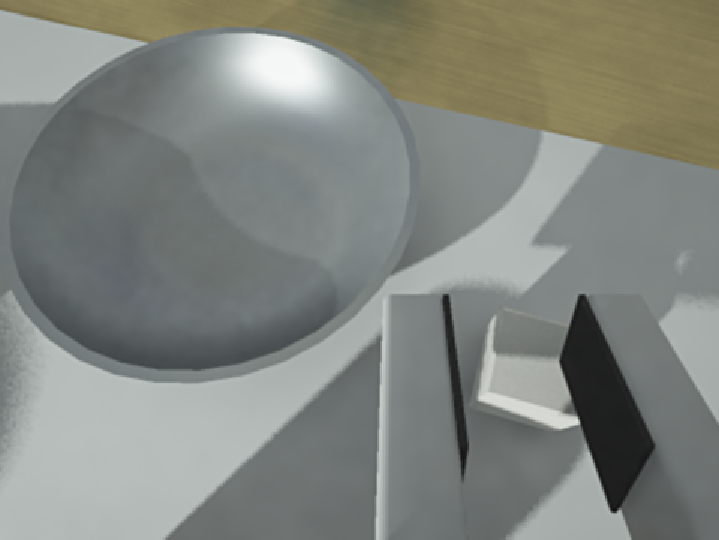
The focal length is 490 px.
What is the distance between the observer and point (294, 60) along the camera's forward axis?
0.535ft

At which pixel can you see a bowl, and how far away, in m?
(208, 204), 0.163 m

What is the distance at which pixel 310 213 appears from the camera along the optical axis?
15.9 cm

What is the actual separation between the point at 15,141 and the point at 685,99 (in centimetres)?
24.6

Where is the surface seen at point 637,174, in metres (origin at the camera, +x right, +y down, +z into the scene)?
(0.097, -0.033, 0.162)

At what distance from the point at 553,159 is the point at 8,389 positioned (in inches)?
7.26

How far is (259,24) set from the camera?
20.2cm

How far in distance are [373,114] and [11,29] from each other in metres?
0.16

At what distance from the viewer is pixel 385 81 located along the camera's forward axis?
0.612 feet

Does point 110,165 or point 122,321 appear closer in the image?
point 122,321

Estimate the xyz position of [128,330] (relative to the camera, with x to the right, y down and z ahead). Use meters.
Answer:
(-0.062, 0.016, 0.137)

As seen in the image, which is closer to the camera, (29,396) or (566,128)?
(29,396)

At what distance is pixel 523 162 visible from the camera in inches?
6.57

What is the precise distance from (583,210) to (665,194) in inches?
1.19

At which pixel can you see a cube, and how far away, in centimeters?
(523, 371), 11.6 centimeters

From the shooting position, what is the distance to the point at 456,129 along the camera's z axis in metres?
0.17

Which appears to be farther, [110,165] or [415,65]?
[415,65]

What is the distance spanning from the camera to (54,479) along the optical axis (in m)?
0.14

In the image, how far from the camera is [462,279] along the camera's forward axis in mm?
151
